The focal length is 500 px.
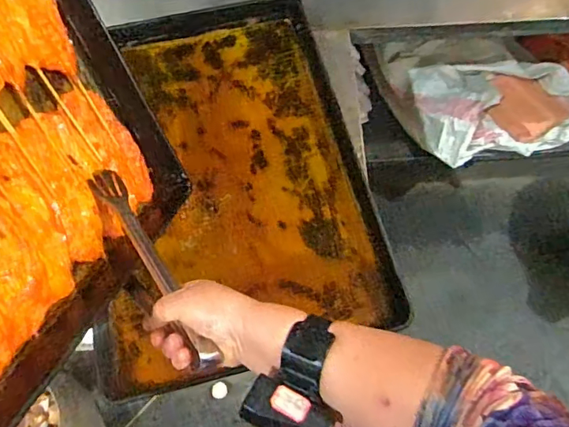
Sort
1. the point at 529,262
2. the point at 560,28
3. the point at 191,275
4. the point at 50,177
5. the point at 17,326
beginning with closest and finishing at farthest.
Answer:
1. the point at 17,326
2. the point at 50,177
3. the point at 191,275
4. the point at 560,28
5. the point at 529,262

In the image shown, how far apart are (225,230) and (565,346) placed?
4.375ft

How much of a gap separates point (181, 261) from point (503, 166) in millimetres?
1168

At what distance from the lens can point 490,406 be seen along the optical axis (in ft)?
1.13

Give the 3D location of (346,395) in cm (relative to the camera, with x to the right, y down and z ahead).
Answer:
(4.8, 14.3, 40.4)

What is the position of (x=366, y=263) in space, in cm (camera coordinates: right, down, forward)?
(11.7, 7.0, 72.2)

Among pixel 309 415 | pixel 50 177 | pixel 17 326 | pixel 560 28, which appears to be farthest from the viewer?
pixel 560 28

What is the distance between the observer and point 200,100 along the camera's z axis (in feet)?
2.75

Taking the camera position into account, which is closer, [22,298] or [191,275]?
[22,298]

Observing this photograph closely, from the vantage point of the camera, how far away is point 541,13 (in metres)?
1.03

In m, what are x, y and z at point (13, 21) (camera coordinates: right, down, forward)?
(-0.290, -0.205, 0.531)

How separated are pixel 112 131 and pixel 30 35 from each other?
0.468ft

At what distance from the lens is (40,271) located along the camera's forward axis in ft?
1.54

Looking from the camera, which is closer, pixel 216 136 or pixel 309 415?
pixel 309 415

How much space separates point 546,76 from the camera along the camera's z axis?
143.1 centimetres

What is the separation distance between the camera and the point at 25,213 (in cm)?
47.7

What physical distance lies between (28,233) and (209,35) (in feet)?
1.79

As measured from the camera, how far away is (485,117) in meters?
1.41

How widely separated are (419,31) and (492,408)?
119.0 centimetres

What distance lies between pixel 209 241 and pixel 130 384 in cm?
21.8

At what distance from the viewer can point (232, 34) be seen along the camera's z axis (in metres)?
0.89

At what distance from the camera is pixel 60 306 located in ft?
1.59

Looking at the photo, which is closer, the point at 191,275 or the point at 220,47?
the point at 191,275
